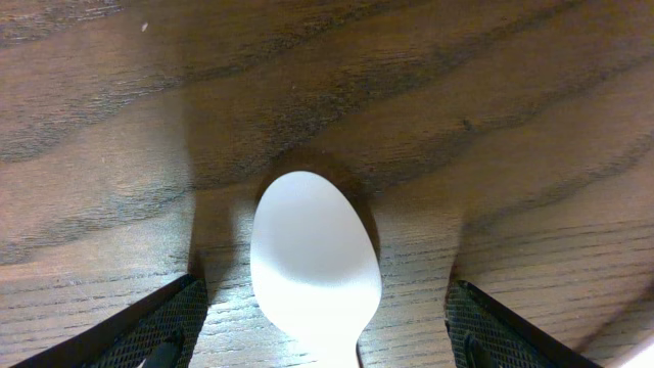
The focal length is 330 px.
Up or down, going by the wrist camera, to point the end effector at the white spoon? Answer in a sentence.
Go up.
